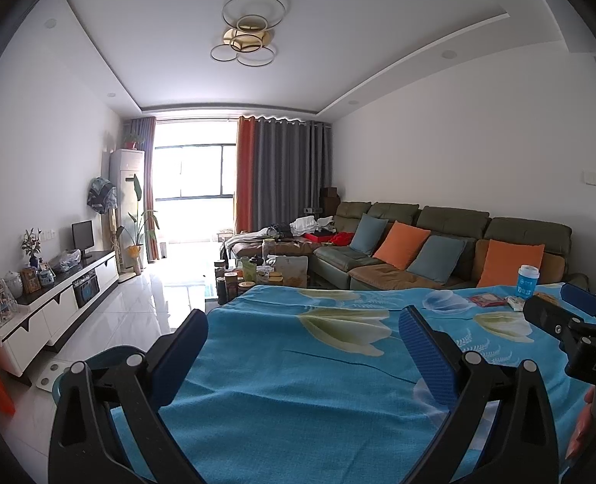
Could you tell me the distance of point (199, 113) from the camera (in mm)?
3136

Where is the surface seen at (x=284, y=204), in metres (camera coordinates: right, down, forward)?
(-0.223, -0.614, 3.892)

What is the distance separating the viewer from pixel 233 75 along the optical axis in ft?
7.177

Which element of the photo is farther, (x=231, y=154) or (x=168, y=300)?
(x=231, y=154)

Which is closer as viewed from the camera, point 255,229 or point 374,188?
point 374,188

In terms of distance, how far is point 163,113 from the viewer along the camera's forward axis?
281.5cm

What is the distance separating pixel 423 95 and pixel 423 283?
197.4 centimetres

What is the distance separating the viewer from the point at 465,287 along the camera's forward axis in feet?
4.068

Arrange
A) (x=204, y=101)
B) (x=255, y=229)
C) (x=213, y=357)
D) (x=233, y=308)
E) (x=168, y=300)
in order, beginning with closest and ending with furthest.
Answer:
1. (x=213, y=357)
2. (x=233, y=308)
3. (x=168, y=300)
4. (x=204, y=101)
5. (x=255, y=229)

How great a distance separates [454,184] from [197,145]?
3.789 metres

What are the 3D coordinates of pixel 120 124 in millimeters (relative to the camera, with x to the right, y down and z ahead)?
(-2790, -1844, 2577)

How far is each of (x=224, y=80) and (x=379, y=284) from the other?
2.798 m

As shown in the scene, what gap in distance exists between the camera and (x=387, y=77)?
2.018 metres

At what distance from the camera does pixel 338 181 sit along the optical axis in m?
3.826

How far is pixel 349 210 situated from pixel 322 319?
2.897 meters

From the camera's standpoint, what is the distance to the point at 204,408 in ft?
0.535

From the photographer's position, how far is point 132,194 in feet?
8.779

